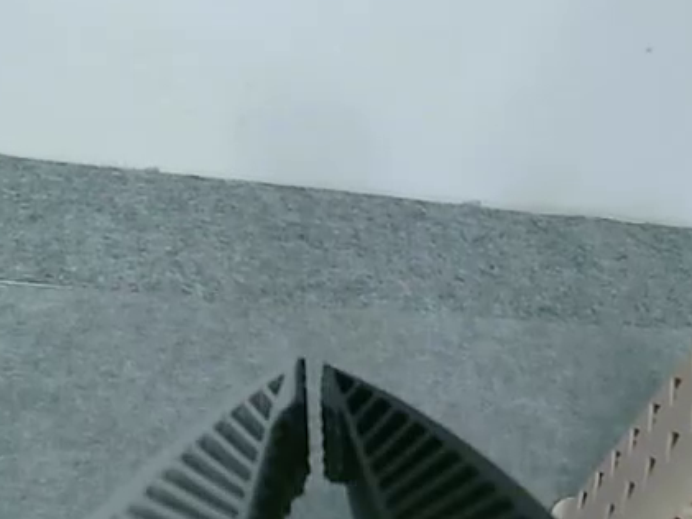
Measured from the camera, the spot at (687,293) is 49.9 cm away.
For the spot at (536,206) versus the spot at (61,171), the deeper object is the spot at (536,206).
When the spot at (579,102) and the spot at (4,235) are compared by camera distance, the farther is the spot at (579,102).
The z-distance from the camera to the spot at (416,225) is 48.5 cm.
